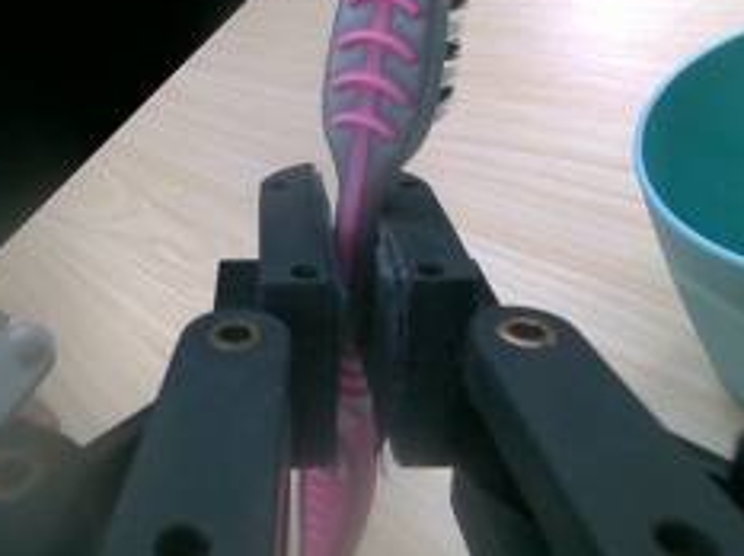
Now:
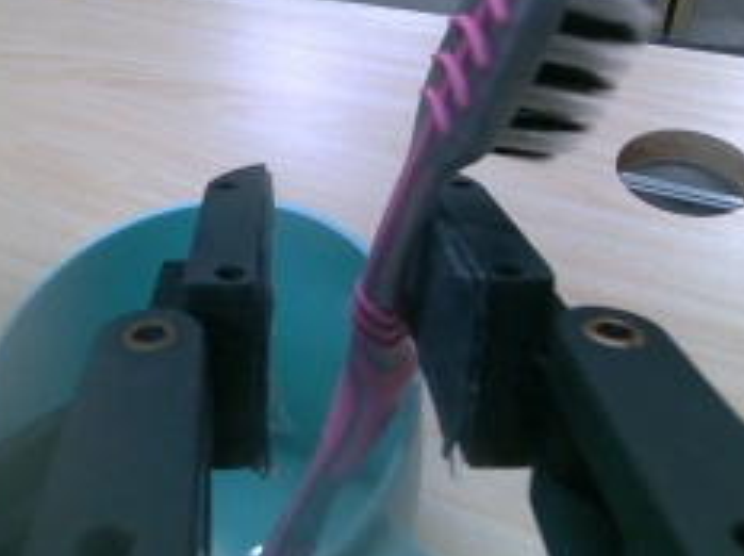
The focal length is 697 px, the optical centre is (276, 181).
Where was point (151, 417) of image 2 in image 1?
on the gripper
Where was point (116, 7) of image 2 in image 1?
out of view
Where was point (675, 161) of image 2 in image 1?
out of view
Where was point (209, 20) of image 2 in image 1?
out of view
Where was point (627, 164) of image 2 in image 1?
out of view
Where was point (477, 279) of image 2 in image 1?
on the gripper
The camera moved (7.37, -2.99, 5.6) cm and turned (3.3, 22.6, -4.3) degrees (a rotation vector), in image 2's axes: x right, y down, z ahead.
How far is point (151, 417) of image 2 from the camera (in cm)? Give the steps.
Match in image 1: it moves with the camera, so can't triangulate
Depth ≈ 5.9 cm
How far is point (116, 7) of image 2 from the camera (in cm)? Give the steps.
Match in image 1: out of view, so can't triangulate
Depth ≈ 47.0 cm
